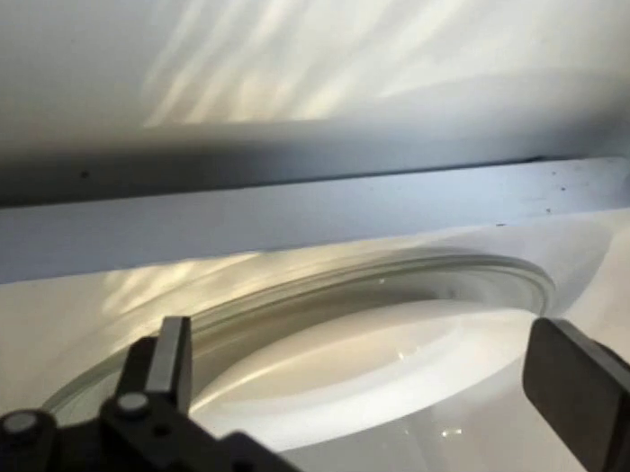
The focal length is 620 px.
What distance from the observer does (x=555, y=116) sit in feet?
0.932

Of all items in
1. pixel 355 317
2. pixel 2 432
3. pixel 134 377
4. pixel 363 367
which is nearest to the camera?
pixel 2 432

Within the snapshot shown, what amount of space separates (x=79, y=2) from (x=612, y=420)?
0.507 feet

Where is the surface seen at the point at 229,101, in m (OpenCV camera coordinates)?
(-0.028, -0.044, 0.202)

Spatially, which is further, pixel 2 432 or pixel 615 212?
pixel 615 212

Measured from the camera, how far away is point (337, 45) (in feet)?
0.653

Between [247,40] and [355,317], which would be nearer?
[247,40]

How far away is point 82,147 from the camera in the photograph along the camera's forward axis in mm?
196

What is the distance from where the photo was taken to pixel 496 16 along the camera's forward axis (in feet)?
0.703

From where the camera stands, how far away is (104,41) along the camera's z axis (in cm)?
16.5

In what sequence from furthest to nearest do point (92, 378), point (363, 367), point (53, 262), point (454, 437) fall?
point (454, 437)
point (363, 367)
point (92, 378)
point (53, 262)

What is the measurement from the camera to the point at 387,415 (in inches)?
15.00

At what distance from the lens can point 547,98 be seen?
269 mm

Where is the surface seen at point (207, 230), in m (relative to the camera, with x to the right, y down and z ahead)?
(-0.037, -0.002, 0.206)

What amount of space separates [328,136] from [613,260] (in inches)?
6.53

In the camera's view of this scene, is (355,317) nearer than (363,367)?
Yes

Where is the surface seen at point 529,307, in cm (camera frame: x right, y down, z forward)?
(9.9, 3.4, 30.2)

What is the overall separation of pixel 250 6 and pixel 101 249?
0.281 feet

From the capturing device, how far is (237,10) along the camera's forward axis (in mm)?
173

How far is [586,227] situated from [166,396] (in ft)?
0.734

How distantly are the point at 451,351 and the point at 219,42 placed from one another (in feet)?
0.715

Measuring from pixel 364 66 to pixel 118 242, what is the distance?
10.0 centimetres

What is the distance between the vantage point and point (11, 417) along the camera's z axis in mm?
103
